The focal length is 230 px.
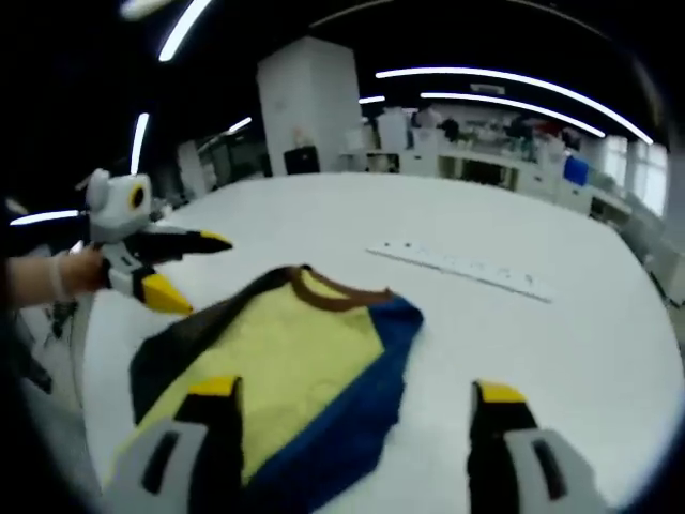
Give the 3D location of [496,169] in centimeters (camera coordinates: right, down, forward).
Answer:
(191.3, -144.2, 228.6)

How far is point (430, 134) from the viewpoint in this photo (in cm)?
175.2

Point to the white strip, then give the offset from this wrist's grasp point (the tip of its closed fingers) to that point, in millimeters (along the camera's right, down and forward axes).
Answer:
(460, 266), offset (147, -73, 173)

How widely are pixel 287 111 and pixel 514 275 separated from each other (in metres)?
2.96

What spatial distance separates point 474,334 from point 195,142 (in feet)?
20.59

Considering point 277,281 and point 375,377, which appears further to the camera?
point 277,281

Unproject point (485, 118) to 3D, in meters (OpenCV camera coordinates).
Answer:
(3.377, -4.056, 3.865)

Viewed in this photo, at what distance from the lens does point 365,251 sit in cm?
36.6

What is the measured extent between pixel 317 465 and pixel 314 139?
2.76 metres

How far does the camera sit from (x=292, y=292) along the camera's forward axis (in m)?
0.28

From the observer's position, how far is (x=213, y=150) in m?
4.19

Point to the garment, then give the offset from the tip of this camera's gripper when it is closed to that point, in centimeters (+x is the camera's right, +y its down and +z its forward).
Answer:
[305,359], offset (-5.5, 2.1, 7.2)

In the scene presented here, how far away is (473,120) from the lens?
406.9 centimetres

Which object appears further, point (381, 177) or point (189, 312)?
point (381, 177)

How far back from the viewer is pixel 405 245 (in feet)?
1.19

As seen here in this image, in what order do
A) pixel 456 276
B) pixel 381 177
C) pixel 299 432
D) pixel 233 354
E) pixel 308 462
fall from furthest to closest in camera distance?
1. pixel 381 177
2. pixel 456 276
3. pixel 233 354
4. pixel 299 432
5. pixel 308 462

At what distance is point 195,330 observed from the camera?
21.5cm

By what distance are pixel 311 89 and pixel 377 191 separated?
2289mm

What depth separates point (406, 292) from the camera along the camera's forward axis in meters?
0.27
